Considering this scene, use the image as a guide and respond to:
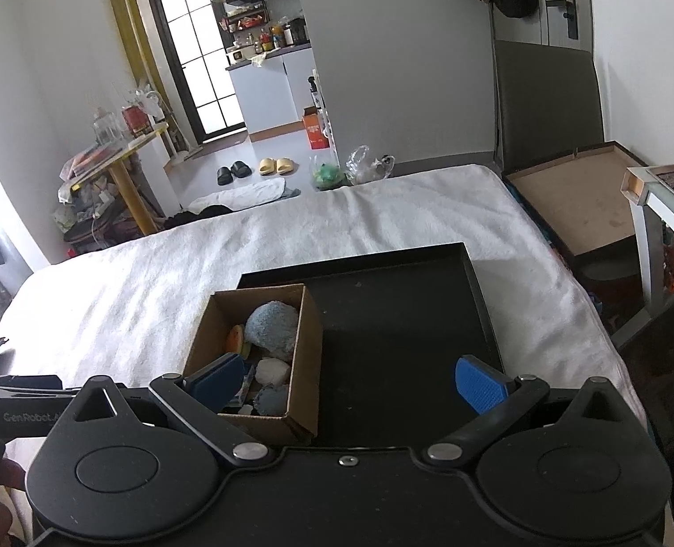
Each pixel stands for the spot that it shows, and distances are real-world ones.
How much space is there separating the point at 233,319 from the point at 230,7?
3.097 meters

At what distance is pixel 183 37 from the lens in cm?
230.8

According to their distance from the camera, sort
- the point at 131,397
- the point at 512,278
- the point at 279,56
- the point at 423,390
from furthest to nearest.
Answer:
the point at 279,56
the point at 512,278
the point at 423,390
the point at 131,397

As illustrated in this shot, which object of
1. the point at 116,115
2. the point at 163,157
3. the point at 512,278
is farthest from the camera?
the point at 163,157

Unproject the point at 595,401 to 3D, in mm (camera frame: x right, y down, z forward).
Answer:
(70, 35, 64)

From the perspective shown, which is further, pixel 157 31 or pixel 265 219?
pixel 157 31

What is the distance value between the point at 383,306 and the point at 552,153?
0.673 m

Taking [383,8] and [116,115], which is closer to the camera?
[116,115]

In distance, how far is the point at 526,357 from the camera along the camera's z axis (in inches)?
14.38

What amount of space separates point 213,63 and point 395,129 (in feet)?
7.232

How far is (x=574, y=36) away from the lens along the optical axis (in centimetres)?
62.9

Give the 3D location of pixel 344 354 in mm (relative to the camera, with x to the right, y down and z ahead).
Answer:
(10, 113, 449)

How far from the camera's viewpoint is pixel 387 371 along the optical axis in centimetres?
41.5

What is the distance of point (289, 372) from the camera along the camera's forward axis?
1.368 feet

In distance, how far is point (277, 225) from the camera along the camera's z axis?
0.753 m

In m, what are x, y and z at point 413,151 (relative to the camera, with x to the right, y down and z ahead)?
(0.396, -0.645, 1.617)

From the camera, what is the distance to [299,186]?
183.0cm

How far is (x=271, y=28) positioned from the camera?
7.415 ft

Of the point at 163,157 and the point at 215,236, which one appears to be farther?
the point at 163,157

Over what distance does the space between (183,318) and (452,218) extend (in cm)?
56.1

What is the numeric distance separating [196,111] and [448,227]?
3.207 m

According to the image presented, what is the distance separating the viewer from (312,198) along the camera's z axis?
801mm

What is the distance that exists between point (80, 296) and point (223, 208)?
78.3cm
